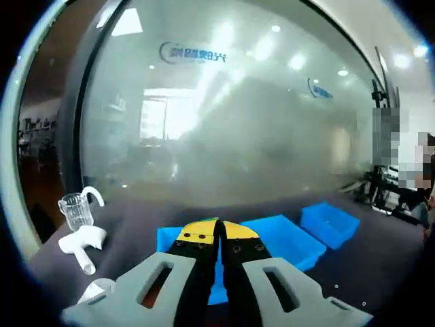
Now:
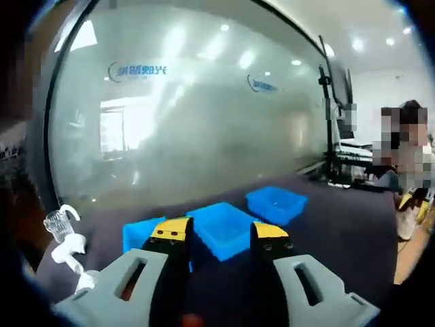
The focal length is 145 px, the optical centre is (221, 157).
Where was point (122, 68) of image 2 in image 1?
[176, 49]
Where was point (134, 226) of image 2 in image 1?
[171, 231]
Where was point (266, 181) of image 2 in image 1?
[314, 195]
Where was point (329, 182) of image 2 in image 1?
[373, 206]
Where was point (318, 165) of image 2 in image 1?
[357, 186]
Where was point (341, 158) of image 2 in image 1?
[388, 182]
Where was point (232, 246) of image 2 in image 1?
hidden
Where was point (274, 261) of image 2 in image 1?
on the gripper
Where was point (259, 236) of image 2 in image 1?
on the gripper
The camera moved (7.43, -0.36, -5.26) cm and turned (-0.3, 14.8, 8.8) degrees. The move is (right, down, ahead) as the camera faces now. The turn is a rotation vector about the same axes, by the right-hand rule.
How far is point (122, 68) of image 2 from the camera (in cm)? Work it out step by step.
Same point in image 1: (176, 49)
Lens distortion: too large to triangulate
Estimated depth ≈ 36.9 cm
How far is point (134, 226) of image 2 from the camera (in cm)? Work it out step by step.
Same point in image 1: (171, 231)
Lens distortion: too large to triangulate
Estimated depth ≈ 27.0 cm
